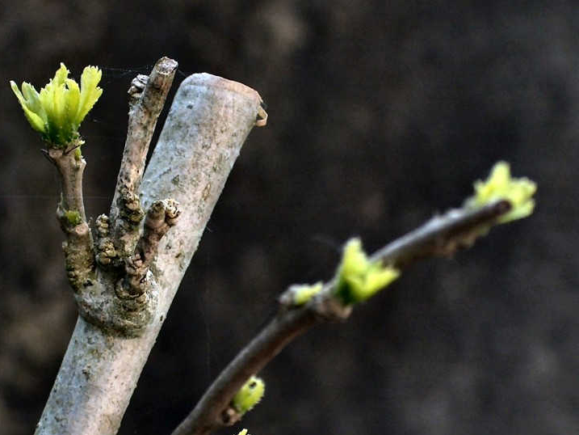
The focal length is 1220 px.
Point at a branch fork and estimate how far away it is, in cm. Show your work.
Pixel: (122, 230)
Edges: (102, 327), (140, 74)
Apparent size = √((140 - 102)² + (327 - 74)²) = 256 px
Physical size ≈ 5.6 cm
Distance from the camera = focal length · physical size / apparent size = 1220 · 5.6 / 256 = 26.7 cm
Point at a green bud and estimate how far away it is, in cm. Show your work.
Pixel: (60, 104)
Edges: (30, 124), (101, 76)
Apparent size = √((101 - 30)² + (124 - 76)²) = 86 px
Physical size ≈ 1.7 cm
Distance from the camera = focal length · physical size / apparent size = 1220 · 1.7 / 86 = 24.1 cm
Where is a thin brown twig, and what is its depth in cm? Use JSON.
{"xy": [231, 383], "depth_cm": 21.6}
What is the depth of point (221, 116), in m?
0.29
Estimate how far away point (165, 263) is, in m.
0.28
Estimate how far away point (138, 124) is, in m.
0.27
